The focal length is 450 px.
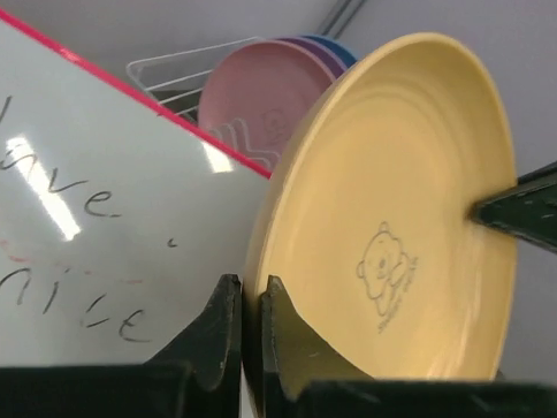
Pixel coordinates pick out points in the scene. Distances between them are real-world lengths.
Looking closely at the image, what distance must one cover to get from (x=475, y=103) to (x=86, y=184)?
0.738 feet

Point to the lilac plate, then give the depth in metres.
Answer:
(303,44), 0.548 metres

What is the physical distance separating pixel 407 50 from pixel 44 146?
0.215 m

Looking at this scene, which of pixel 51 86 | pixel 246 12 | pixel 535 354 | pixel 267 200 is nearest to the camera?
pixel 267 200

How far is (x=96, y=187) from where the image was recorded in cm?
27.9

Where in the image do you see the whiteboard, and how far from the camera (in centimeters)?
[50,171], 26.9 centimeters

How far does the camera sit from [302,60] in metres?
0.526

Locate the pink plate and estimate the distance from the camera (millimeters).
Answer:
(251,107), 573 millimeters

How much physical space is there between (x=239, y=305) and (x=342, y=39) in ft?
2.594

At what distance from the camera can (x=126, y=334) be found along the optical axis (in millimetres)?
278

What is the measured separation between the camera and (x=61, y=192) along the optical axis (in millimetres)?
270

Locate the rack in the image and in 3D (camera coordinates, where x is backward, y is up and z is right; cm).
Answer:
[170,67], at (-63.9, 20.1, -15.4)

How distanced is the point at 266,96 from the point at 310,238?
1.381 feet

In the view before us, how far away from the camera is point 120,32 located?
1.753 feet

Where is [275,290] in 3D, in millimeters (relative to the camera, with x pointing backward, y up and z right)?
(-126, -23, -1)

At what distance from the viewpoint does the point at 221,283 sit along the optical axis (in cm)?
13.3

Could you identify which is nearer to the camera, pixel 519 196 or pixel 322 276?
pixel 322 276

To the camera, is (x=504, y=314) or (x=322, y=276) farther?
(x=504, y=314)

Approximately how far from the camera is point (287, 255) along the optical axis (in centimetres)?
16.0

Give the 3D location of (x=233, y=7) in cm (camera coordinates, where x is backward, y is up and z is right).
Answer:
(-62.8, 27.8, -6.4)

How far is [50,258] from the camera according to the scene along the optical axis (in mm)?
264
